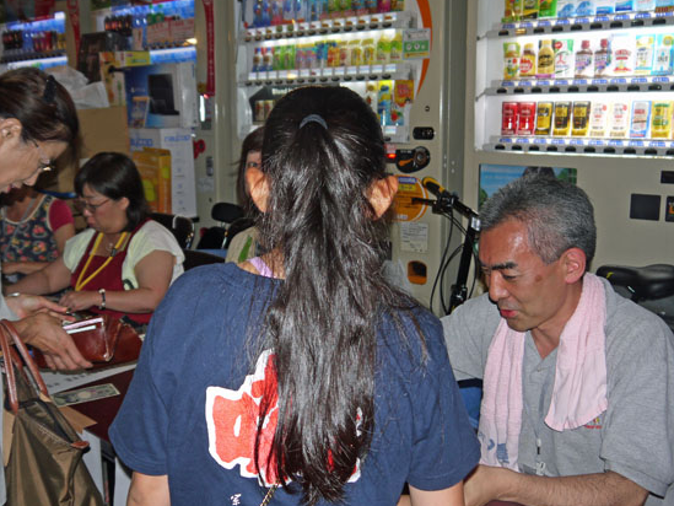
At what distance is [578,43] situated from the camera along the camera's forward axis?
13.4 feet

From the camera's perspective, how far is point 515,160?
4151 millimetres

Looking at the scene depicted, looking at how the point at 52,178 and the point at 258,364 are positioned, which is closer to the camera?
the point at 258,364

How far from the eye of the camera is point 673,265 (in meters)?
3.74

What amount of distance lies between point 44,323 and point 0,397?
245mm

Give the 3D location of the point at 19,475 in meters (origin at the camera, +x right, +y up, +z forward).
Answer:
(-0.90, -0.63, 1.80)

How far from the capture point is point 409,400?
3.49 ft

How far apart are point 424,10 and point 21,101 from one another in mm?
2976

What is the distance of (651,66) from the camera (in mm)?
3885

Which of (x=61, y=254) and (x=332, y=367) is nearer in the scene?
(x=332, y=367)

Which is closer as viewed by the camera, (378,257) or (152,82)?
(378,257)

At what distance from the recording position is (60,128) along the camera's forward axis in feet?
6.48

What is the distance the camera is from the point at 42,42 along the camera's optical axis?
702 centimetres

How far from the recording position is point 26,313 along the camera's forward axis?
2296 mm

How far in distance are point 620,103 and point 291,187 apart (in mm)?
3585

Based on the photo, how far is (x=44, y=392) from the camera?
6.04ft

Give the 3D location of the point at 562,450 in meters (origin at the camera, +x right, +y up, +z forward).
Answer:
(0.63, -0.55, 1.84)

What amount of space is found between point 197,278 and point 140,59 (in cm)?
538

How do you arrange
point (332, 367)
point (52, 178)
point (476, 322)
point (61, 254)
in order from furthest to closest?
point (52, 178) → point (61, 254) → point (476, 322) → point (332, 367)

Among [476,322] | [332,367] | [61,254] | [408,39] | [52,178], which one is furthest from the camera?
[52,178]

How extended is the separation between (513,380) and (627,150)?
7.93 feet

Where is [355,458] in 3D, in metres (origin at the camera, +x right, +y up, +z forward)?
(0.03, -0.33, 1.05)

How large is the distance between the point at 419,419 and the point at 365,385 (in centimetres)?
12
